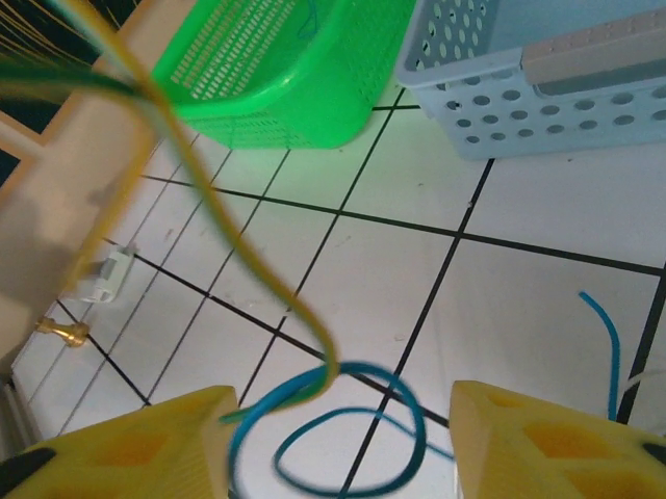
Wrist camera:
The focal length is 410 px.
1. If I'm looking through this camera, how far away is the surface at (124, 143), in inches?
25.1 inches
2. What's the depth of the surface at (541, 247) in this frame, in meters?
0.213 meters
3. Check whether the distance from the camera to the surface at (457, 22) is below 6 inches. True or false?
False
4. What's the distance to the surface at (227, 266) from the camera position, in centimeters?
36.2 centimeters
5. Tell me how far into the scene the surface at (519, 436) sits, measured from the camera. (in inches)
2.6 inches
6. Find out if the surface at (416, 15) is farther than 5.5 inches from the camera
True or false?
True
